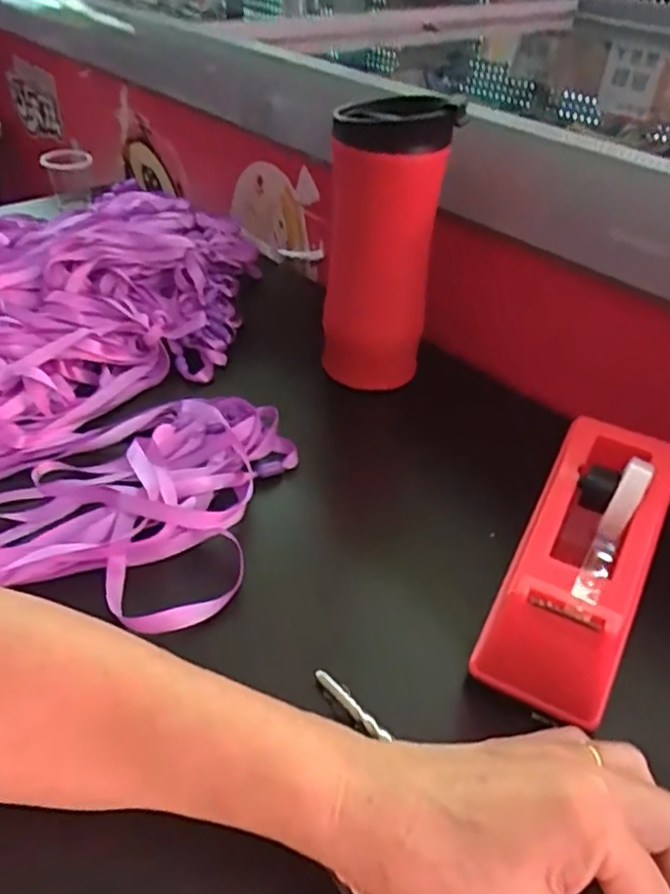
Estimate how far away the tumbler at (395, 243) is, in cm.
47.5
